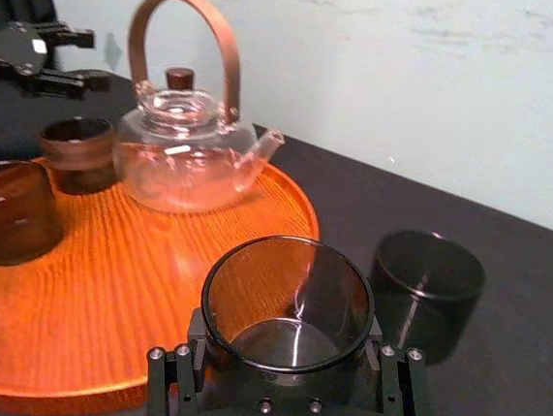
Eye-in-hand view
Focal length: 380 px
Of the tray at 103,297 and the surface at 398,165, nearest the camera position is the tray at 103,297.
The surface at 440,291 lies at a distance from the tray at 103,297 of about 0.240 meters.
The distance from the camera to the surface at 27,242 is 0.288 meters.
Relative to the camera, the surface at 115,134 sits at a depth of 0.364 meters.
Relative to the camera, the surface at 148,235 sits at a depth of 0.331 meters.
Between the surface at 494,415 and the surface at 440,291, the lens is nearest to the surface at 494,415.
The straight-line distance between the surface at 86,312 and the surface at 115,134 is 0.181 meters.
From the viewpoint of this photo, the surface at 86,312 is 0.255 meters away.
